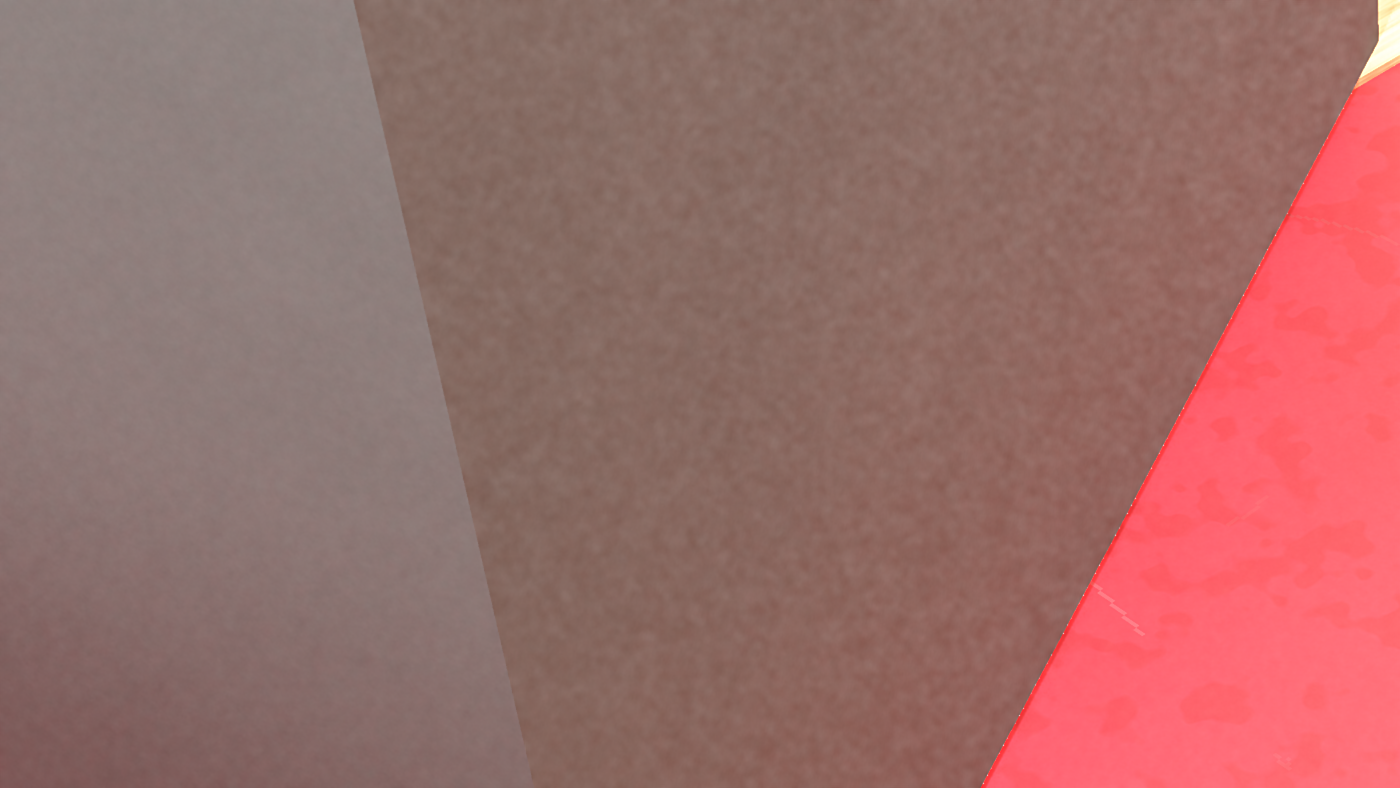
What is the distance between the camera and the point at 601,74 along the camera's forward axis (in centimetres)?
35.5

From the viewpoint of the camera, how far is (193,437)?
35.9 centimetres

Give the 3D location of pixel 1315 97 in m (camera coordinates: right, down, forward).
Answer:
(0.092, -0.044, 0.576)

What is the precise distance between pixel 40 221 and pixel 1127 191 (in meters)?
0.193

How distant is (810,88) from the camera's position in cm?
40.1

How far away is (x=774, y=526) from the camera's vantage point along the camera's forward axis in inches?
16.33

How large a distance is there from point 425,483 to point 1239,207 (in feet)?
0.752

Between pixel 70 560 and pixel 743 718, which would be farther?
pixel 743 718

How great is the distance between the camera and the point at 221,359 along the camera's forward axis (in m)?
0.350

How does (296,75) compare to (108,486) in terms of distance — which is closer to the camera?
(296,75)

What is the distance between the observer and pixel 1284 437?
0.540 m

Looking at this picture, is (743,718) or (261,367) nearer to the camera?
(261,367)

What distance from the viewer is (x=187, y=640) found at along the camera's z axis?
1.250ft

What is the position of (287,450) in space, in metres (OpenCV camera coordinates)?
(-0.038, 0.005, 0.354)

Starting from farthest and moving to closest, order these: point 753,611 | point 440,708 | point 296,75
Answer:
point 753,611, point 440,708, point 296,75

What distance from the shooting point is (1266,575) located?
1.705ft

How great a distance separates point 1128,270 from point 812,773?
102 mm

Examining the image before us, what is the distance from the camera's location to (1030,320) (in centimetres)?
47.8

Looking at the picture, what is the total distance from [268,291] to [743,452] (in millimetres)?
77

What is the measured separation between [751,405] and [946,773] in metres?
0.095

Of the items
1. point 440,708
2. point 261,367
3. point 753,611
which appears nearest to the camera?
point 261,367

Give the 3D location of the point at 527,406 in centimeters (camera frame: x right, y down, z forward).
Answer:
(-1.6, 0.1, 35.5)

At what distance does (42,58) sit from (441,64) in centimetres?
3.5
